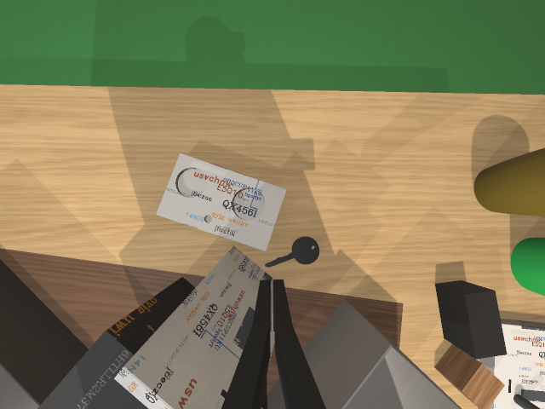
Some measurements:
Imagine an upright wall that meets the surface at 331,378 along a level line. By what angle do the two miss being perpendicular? Approximately 90 deg
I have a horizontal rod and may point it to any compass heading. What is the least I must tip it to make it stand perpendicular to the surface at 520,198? Approximately 4 deg
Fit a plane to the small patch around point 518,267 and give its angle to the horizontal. Approximately 82 deg
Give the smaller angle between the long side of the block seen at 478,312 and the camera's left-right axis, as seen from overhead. Approximately 84 deg
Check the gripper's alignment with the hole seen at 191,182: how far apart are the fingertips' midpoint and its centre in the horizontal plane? Approximately 11.0 cm
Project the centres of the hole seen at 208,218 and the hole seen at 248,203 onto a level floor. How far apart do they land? Approximately 4.1 cm
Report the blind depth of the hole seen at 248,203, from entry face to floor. Approximately 0.9 cm
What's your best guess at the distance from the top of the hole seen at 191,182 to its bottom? Approximately 0.5 cm
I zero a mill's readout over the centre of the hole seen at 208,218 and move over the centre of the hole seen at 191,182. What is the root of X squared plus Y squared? Approximately 3.9 cm
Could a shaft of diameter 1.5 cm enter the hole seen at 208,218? No
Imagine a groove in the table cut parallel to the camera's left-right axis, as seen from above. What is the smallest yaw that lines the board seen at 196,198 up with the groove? Approximately 19 deg
